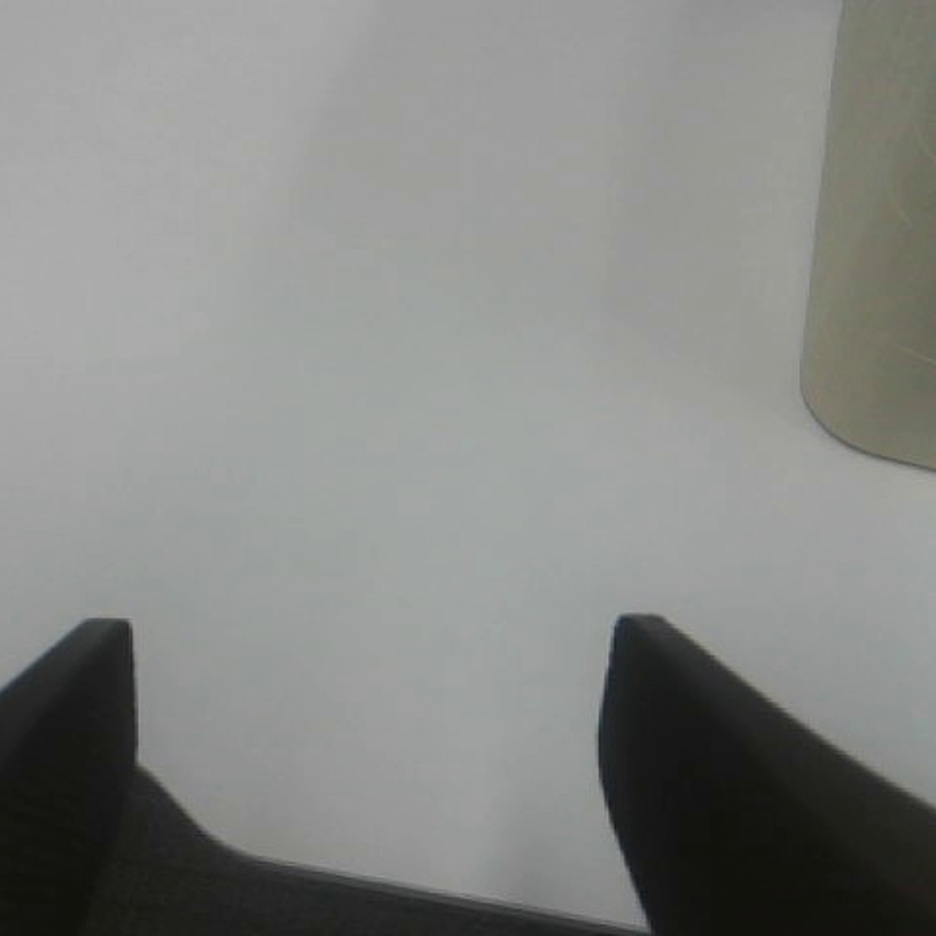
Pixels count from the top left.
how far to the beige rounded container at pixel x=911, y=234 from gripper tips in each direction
Right 17 centimetres, up 2 centimetres, forward 20 centimetres.
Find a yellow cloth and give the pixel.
This photo doesn't show any yellow cloth.
